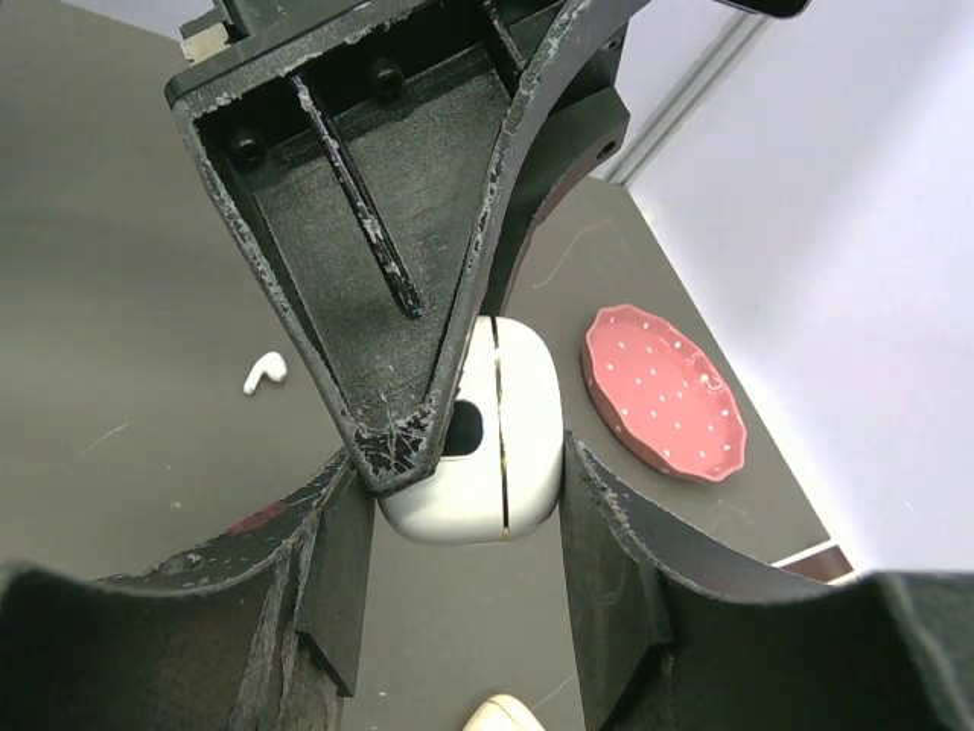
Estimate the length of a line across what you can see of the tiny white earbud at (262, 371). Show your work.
Actual size ≈ 2.5 cm
Endpoints: (247, 378), (285, 363)
Size in pixels = sqrt((285 - 247)^2 + (378 - 363)^2) = 41 px
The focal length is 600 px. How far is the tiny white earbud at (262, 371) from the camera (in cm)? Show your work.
Depth = focal length * actual size / size in pixels = 600 * 2.5 / 41 = 36.6 cm
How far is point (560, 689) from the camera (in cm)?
35.4
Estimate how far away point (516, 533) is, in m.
0.13
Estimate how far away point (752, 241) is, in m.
0.73
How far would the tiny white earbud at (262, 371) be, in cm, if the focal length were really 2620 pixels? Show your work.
Depth = focal length * actual size / size in pixels = 2620 * 2.5 / 41 = 159.8 cm
